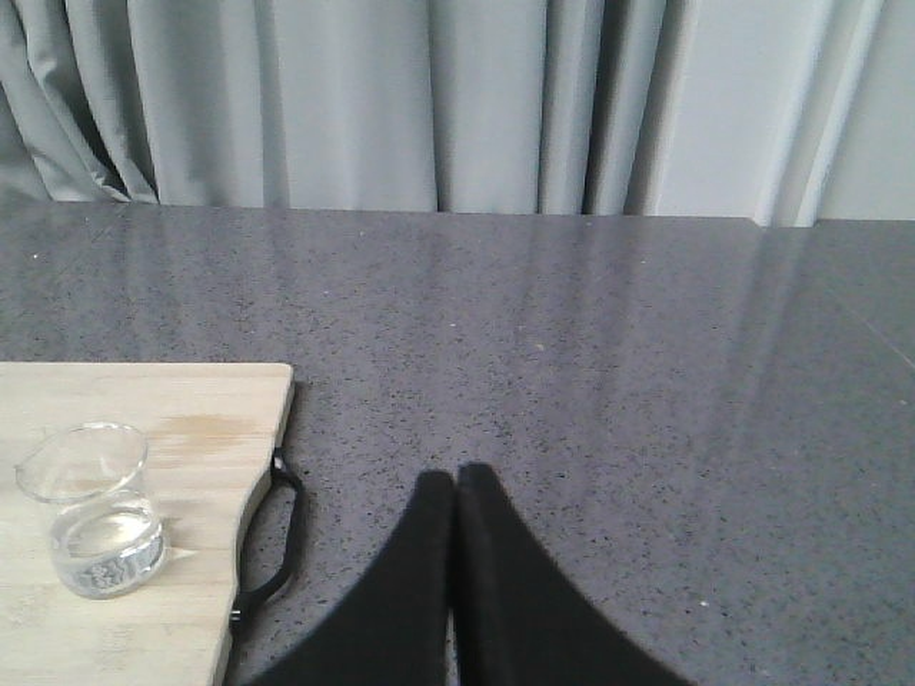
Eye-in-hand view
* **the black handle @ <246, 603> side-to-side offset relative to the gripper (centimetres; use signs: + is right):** -9
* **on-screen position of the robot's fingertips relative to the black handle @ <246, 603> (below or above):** above
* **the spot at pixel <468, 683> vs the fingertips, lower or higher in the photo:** lower
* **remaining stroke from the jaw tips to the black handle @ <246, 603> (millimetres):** 149
